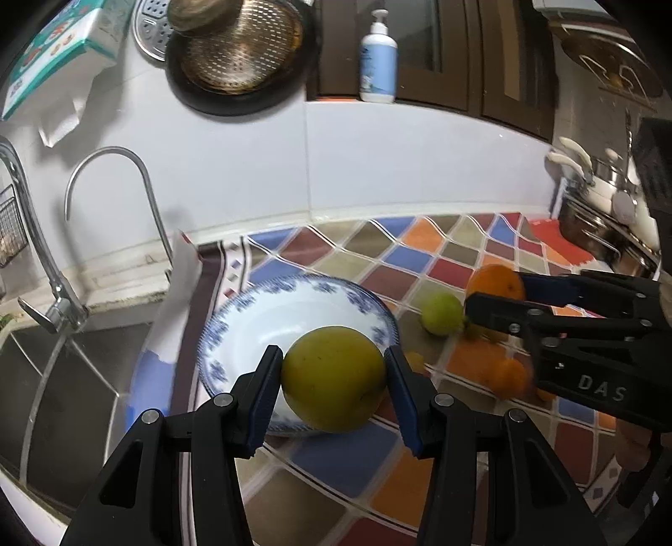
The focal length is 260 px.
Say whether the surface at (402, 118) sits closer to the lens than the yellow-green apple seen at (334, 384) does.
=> no
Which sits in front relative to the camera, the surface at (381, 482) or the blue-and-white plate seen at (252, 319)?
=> the surface at (381, 482)
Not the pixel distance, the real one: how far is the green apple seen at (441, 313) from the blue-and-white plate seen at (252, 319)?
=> approx. 8.5 in
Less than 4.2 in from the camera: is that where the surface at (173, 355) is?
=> no
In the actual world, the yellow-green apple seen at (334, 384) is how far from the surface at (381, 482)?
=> approx. 5.4 in
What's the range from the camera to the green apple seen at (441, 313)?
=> approx. 10.1 in
